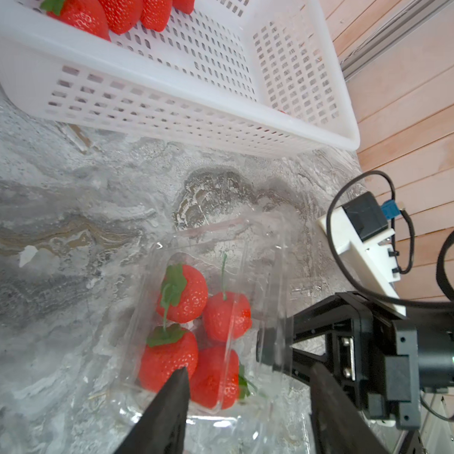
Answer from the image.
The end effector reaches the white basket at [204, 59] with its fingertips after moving 0.052 meters left, 0.122 meters up and 0.285 meters forward.
